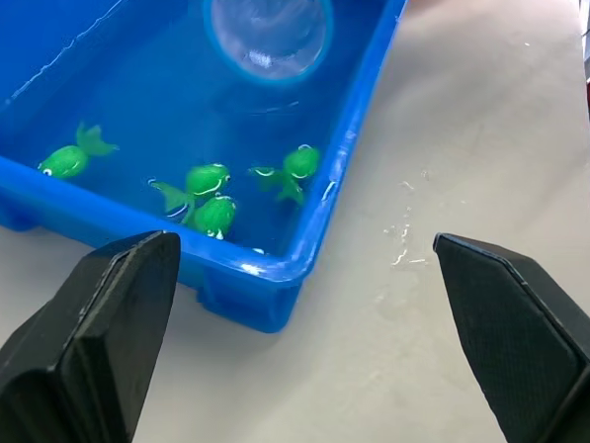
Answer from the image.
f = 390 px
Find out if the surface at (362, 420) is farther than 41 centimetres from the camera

no

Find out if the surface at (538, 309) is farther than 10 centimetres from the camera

no

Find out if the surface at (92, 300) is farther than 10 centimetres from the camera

no

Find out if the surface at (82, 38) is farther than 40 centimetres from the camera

no

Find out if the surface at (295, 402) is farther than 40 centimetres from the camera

no

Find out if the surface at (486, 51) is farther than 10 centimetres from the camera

yes

